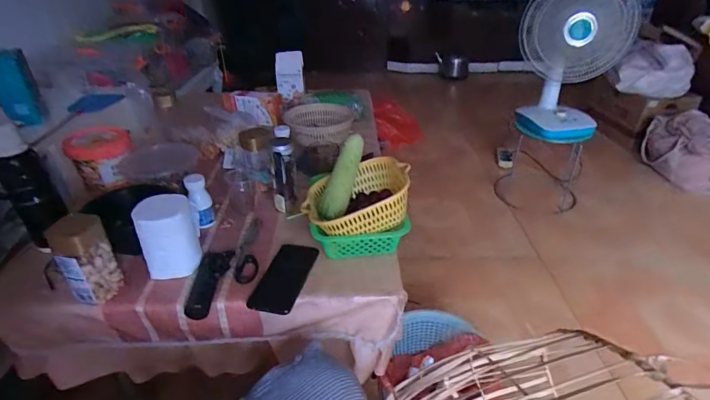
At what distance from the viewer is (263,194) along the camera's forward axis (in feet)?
3.124

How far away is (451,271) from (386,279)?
68.7 cm

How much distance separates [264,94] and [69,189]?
58.9cm

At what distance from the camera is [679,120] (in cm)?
174.6

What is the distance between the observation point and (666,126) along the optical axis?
1.782 m

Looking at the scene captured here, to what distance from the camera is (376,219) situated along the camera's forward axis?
701 mm

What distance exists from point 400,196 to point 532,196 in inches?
45.66

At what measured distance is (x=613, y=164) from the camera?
6.276 feet

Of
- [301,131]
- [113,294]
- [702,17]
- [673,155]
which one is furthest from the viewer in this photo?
[702,17]

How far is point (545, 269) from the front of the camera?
1232mm

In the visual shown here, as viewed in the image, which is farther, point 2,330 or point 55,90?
point 55,90

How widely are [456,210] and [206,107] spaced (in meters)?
1.074

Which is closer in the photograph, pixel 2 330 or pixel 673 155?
pixel 2 330

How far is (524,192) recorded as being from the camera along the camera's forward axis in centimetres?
168.3

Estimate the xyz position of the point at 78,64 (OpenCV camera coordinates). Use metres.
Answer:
(-0.894, -0.438, 1.295)

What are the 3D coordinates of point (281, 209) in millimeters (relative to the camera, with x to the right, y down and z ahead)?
(-162, 20, 877)

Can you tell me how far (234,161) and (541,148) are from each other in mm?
1467

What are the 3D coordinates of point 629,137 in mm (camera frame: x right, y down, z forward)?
(1448, -330, 2109)

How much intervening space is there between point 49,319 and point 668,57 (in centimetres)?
238.1

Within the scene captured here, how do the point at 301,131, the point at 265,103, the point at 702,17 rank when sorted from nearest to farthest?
the point at 301,131
the point at 265,103
the point at 702,17

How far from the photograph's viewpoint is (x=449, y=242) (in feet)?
5.121

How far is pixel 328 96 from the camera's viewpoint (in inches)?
51.88

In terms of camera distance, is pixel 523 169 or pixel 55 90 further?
pixel 523 169
